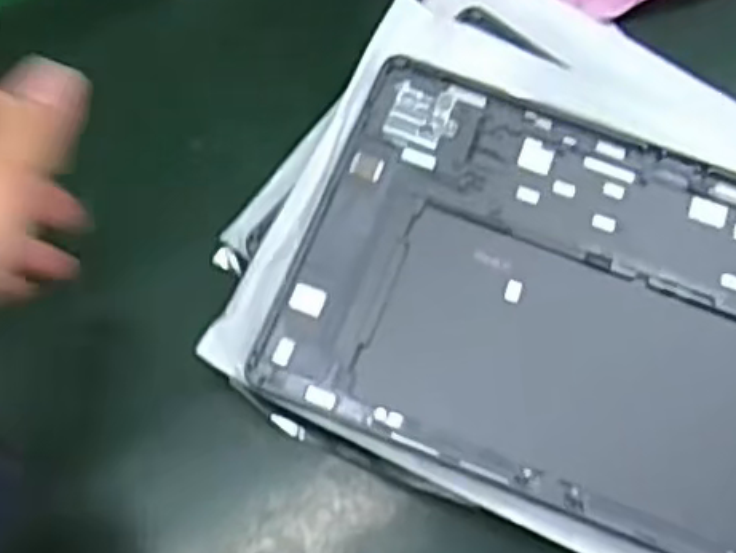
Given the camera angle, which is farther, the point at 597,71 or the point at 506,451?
the point at 597,71

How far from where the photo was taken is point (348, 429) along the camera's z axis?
0.391m

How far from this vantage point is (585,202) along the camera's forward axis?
1.418 ft

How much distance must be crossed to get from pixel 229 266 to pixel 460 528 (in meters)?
0.147

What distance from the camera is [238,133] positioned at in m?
0.474

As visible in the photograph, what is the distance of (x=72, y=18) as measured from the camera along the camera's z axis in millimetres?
500

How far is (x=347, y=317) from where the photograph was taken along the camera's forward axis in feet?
1.338

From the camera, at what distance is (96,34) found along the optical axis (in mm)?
497

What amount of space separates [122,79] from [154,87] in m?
0.017

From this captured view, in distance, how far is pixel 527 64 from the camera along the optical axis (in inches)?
18.08

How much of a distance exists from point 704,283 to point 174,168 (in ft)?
0.810

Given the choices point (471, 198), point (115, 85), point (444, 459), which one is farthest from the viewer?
point (115, 85)

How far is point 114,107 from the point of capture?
0.477 m

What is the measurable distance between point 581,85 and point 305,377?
19.3 cm

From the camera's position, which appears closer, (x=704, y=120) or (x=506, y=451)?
(x=506, y=451)

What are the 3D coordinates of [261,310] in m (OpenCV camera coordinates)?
(-0.044, 0.014, 0.403)

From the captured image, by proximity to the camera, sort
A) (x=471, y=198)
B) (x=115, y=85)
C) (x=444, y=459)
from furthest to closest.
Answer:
(x=115, y=85), (x=471, y=198), (x=444, y=459)

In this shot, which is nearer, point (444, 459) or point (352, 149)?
point (444, 459)

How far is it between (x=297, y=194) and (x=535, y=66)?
5.23 inches

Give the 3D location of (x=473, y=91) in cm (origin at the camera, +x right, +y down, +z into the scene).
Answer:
(4.9, -8.6, 44.7)

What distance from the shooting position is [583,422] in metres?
0.397

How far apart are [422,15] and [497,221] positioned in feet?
0.369

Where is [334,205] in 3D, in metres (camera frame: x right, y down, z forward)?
(-0.015, -0.031, 0.423)
